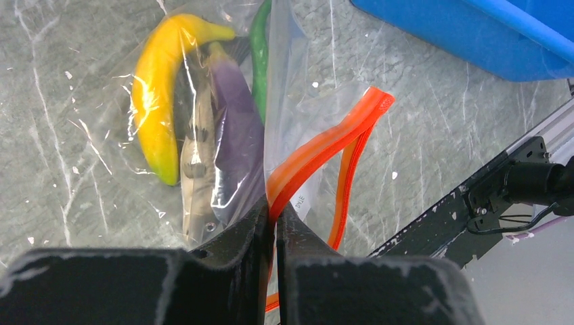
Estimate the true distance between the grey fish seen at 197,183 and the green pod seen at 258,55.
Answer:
approx 0.147 m
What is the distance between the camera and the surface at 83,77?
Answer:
I'd estimate 0.253 m.
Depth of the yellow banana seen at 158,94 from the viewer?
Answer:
Maybe 0.246 m.
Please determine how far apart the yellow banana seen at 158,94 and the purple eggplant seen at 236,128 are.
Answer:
approx 0.076 m
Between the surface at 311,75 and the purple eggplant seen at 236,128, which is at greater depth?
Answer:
Probably the surface at 311,75.
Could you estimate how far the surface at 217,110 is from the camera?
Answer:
Maybe 0.278 m.
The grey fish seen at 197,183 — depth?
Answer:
Estimated at 0.275 m.
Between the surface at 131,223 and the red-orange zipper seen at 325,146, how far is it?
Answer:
It comes to 0.227 m.
